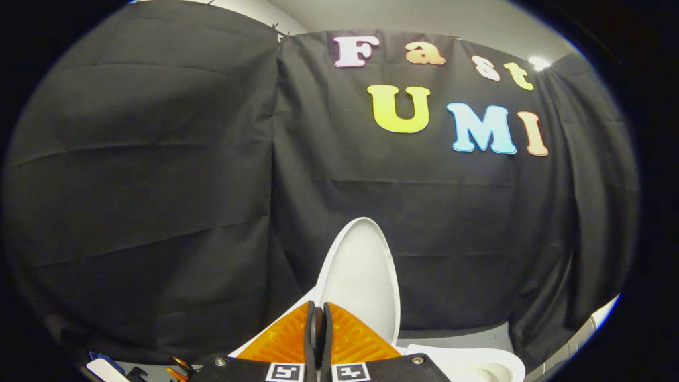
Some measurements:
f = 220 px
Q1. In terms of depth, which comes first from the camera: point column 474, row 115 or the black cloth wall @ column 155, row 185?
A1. The black cloth wall @ column 155, row 185

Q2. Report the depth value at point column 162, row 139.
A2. Approximately 55.0 cm

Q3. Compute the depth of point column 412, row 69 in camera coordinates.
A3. Approximately 103.1 cm

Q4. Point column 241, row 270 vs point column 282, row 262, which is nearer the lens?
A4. Point column 241, row 270

